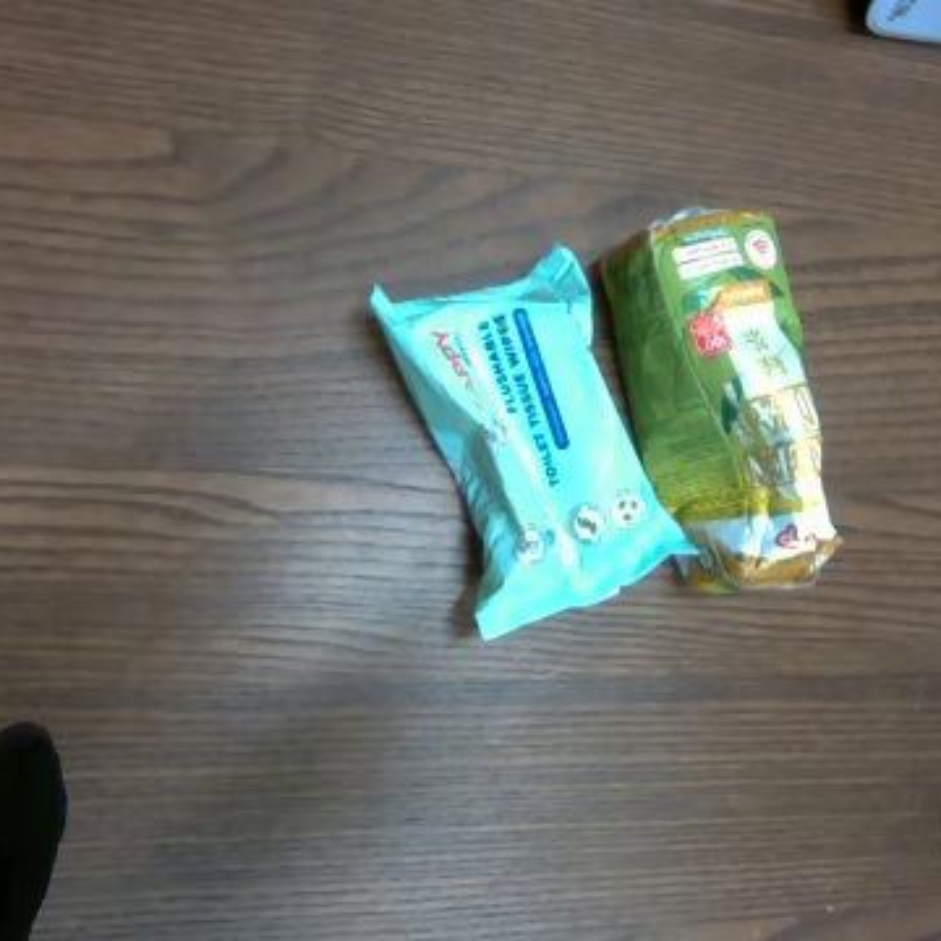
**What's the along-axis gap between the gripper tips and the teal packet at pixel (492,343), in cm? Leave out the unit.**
20.5

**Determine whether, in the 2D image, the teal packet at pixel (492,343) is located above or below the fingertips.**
above

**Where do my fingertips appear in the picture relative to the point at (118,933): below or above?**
above

